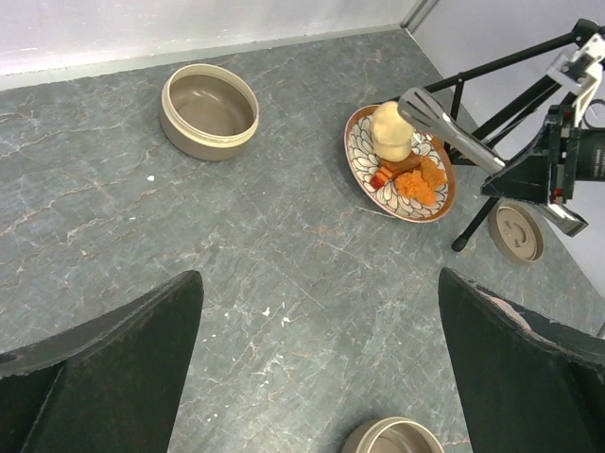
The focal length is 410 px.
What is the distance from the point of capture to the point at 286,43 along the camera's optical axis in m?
0.671

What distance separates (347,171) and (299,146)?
0.081 metres

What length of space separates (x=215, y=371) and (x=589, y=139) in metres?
0.454

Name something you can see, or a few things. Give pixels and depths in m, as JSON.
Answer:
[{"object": "bun", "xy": [391, 132], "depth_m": 0.582}]

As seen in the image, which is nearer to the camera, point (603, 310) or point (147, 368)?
point (147, 368)

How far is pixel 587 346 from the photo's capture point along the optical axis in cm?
7.5

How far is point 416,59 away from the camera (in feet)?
2.680

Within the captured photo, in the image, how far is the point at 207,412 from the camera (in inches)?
15.82

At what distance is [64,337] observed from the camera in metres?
0.091

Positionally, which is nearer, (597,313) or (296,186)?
(296,186)

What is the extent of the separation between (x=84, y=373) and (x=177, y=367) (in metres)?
0.049

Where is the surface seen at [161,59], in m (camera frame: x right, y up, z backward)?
(-0.188, 0.223, -0.554)

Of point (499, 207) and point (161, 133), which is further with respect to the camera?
point (499, 207)

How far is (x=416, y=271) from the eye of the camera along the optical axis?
1.920 ft

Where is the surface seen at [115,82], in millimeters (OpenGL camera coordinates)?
(-228, 176, -510)

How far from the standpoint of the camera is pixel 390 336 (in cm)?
52.3

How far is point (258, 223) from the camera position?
512mm
